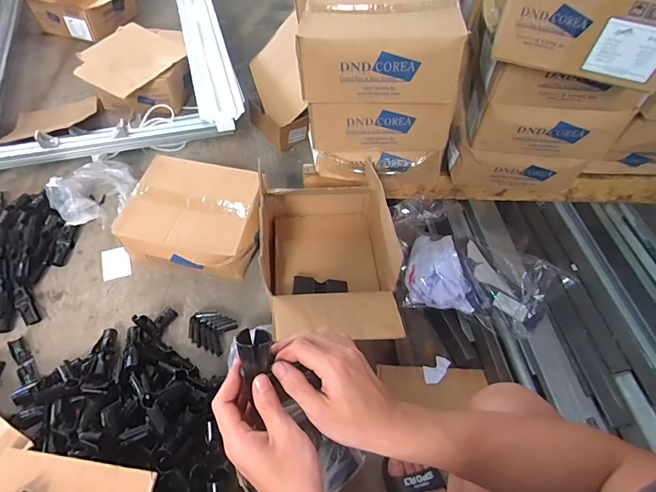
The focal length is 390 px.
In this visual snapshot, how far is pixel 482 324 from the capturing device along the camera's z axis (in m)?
0.90

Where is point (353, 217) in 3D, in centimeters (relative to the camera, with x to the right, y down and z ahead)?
(7.2, -8.0, 108.1)

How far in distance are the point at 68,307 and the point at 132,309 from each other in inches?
5.93

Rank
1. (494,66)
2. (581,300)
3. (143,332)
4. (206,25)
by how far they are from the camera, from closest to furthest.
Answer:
(494,66) → (143,332) → (581,300) → (206,25)

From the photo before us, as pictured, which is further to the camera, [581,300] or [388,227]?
[581,300]

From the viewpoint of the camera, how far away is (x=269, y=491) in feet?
1.11

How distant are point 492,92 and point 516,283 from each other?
430 millimetres

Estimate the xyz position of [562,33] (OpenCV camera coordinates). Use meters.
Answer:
(0.374, -0.338, 0.617)

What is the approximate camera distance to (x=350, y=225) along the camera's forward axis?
107.2 centimetres

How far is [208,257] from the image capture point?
941 mm

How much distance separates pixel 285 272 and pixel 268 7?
4.685 feet

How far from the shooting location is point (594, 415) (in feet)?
2.70

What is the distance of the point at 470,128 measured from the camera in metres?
0.92

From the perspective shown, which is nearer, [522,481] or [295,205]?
[522,481]

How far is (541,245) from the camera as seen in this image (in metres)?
1.09

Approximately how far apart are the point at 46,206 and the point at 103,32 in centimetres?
96.9

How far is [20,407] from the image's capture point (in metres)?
0.79

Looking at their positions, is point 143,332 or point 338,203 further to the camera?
point 338,203

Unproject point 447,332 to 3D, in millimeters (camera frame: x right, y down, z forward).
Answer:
(291, 209, 941)

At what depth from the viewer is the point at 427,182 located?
1.05 m

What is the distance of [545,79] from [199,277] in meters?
0.90

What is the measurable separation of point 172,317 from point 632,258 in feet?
4.02

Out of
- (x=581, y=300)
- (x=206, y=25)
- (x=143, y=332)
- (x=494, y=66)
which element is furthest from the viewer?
(x=206, y=25)
